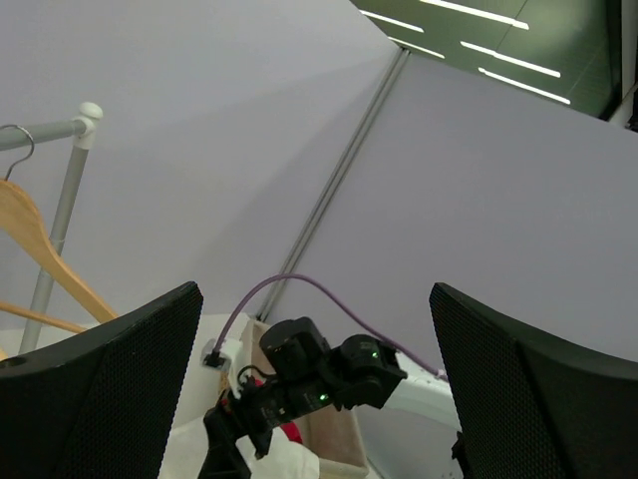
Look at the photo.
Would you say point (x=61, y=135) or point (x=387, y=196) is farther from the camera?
Point (x=387, y=196).
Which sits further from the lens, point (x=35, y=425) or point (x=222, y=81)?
Point (x=222, y=81).
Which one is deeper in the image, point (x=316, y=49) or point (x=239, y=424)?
Point (x=316, y=49).
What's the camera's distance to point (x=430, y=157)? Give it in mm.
1028 mm.
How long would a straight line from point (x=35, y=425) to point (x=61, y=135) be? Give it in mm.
534 mm.
